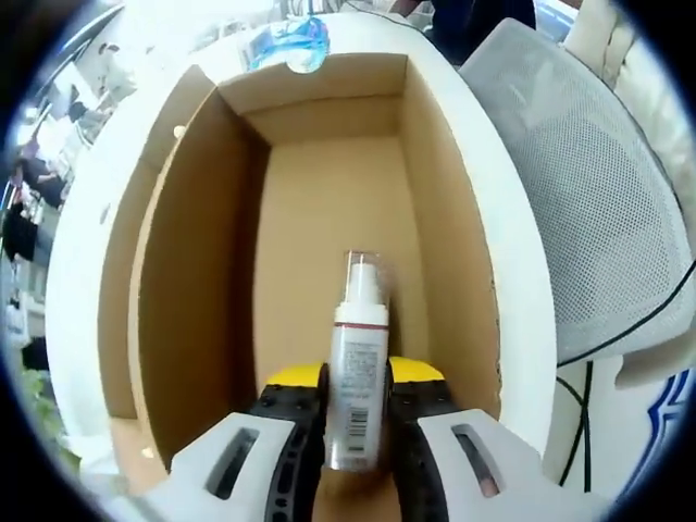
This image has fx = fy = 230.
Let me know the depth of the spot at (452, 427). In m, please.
approximately 0.051 metres
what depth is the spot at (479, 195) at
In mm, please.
approximately 184 millimetres
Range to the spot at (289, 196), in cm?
approximately 18.3 centimetres
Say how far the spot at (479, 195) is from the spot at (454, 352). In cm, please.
approximately 14.8 centimetres
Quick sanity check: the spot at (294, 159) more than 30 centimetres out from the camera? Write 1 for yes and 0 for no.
0
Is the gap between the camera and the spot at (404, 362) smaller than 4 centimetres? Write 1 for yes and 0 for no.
0
